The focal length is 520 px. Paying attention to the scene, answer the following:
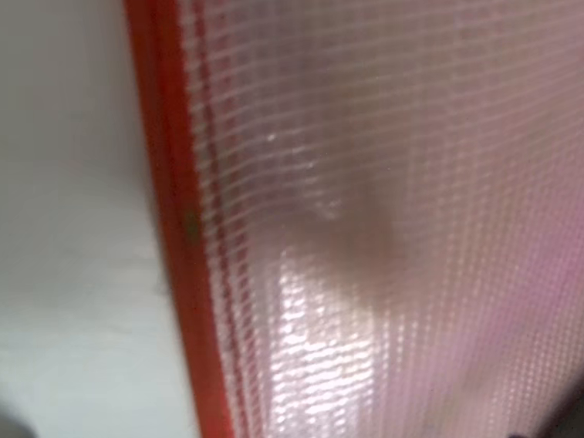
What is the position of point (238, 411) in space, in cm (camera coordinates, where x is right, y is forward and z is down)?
(-1.1, 11.0, 3.6)

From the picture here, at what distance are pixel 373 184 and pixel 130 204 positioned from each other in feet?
0.139

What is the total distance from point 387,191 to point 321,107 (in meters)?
0.023

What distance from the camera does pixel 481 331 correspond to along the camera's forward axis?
13.3 centimetres

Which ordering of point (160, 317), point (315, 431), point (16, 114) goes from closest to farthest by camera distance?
point (16, 114) < point (160, 317) < point (315, 431)

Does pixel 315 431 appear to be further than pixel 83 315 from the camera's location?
Yes

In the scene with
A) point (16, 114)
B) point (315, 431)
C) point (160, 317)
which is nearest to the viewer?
point (16, 114)

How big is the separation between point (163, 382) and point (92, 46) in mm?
59

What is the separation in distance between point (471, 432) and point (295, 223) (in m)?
0.103

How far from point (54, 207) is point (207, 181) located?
22mm

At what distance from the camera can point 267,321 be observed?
0.100 meters

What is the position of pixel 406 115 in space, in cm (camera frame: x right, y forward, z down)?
(1.9, 8.8, -1.7)

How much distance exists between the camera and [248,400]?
109mm

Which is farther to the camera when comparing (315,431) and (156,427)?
(315,431)

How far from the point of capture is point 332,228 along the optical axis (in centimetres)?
9.5

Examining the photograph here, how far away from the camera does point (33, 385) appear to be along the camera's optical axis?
3.35 inches

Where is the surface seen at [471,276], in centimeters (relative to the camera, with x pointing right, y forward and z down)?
(4.0, 11.9, 1.2)

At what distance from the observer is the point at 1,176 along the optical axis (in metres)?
0.066

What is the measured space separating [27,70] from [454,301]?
0.323 feet

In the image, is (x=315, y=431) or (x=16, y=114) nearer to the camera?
(x=16, y=114)

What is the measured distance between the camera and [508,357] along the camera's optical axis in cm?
14.6

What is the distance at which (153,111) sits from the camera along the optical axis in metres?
0.070

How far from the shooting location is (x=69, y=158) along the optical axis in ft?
0.225
